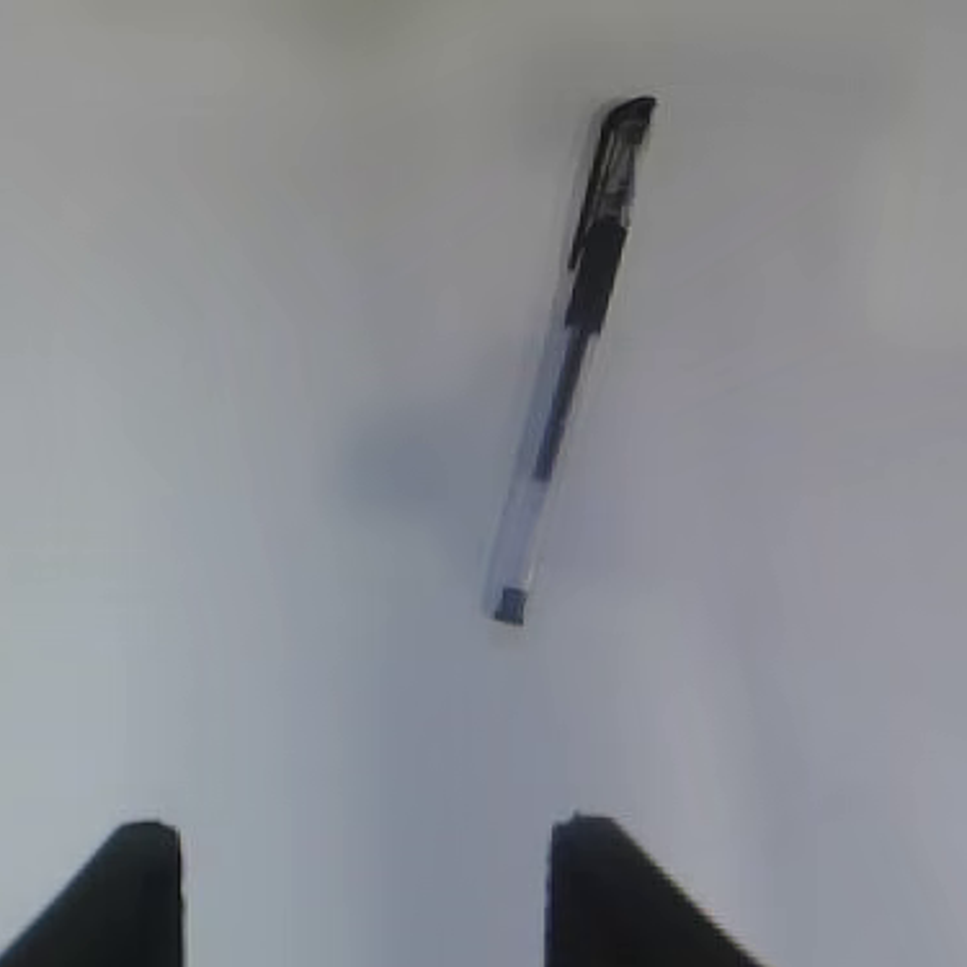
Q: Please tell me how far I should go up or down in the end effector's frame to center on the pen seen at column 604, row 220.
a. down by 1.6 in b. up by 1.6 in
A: b. up by 1.6 in
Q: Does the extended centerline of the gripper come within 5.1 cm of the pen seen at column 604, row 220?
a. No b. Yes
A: a. No
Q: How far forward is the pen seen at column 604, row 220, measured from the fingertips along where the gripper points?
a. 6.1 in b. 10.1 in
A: b. 10.1 in
